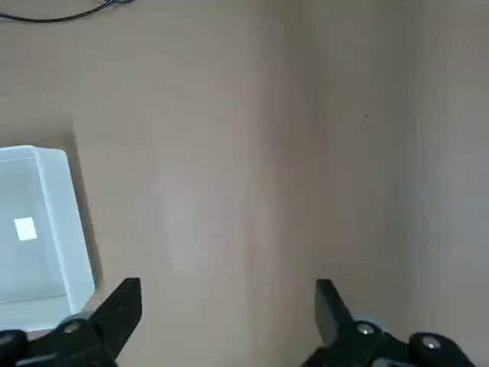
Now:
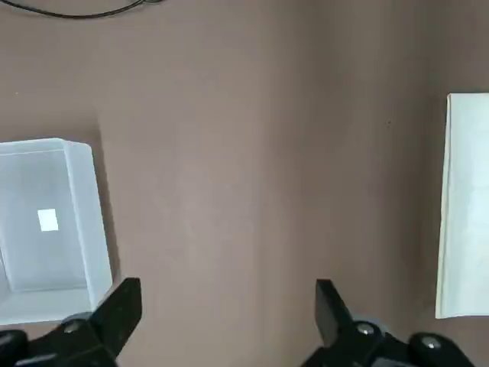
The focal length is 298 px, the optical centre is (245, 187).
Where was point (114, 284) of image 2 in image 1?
[99, 289]
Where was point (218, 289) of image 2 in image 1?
[202, 291]
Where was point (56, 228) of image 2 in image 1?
[34, 236]
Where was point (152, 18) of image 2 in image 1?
[123, 20]
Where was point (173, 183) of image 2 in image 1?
[151, 186]
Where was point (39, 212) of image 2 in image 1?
[16, 221]
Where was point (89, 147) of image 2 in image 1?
[64, 152]
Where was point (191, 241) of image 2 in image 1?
[172, 243]
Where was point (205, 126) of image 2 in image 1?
[181, 127]
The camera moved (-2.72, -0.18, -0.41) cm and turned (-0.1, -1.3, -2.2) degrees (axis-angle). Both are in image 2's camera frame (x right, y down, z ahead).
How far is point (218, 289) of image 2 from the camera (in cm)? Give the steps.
Match in image 1: (202, 291)
Lens distortion: small
Without the rotation = (202, 291) rotated by (0.1, 1.3, 2.2) degrees = (205, 288)
Parallax in x = 205 - 218 = -13 px
Pixels from centre = 205 - 245 = -40 px
Depth = (focal length * move right - pixels from centre * move ahead) / parallax = (298 * (-2.72) - (-40) * (-0.41)) / (-13) = (-810.56 - 16.4) / (-13) = -826.96 / (-13) = 63.6 cm
